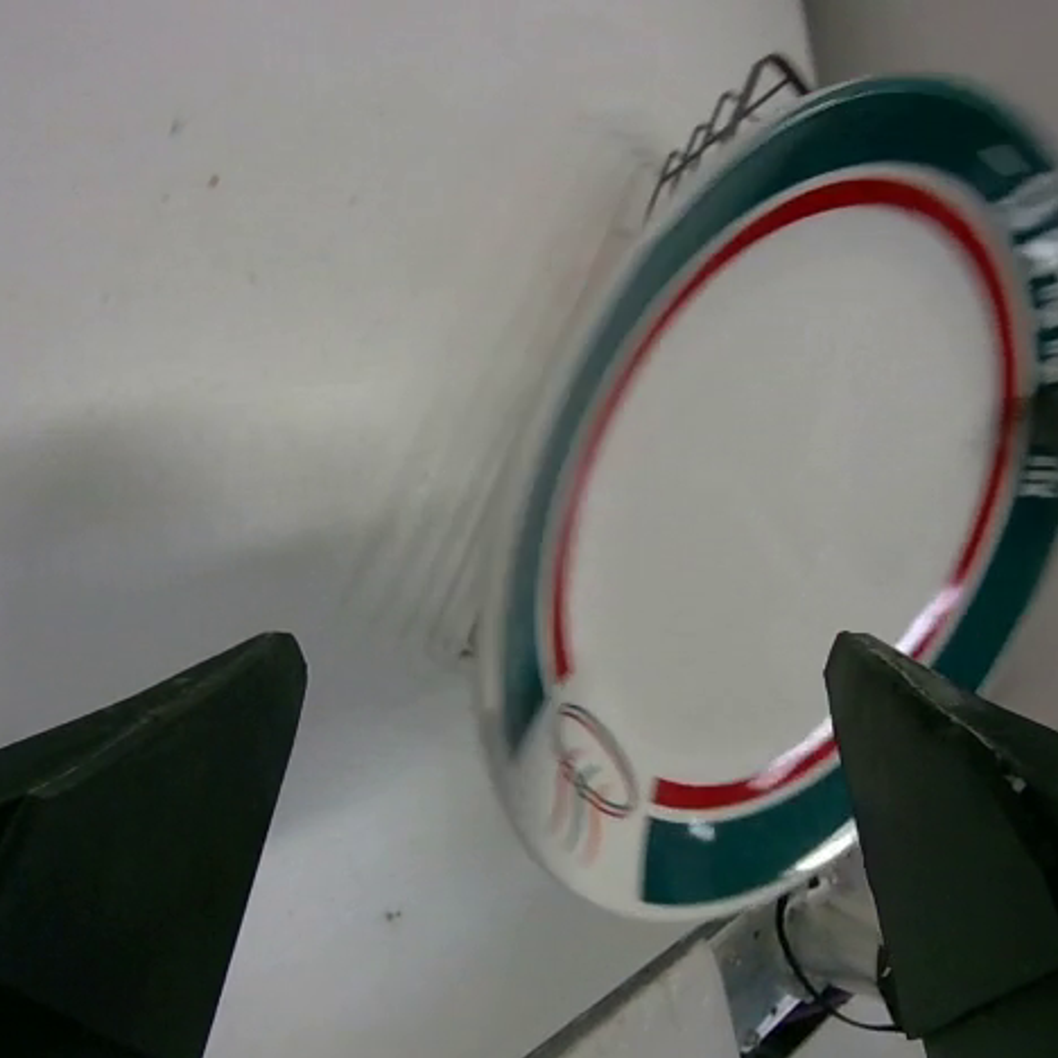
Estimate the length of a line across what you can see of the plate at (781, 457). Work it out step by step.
Real size ≈ 18.6 cm
Opposite edges: (559, 875), (1022, 120)
Size in pixels = √((1022 − 559)² + (875 − 120)²) = 886 px
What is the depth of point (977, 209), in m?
0.197
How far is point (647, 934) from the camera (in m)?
0.559
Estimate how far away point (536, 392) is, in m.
0.522
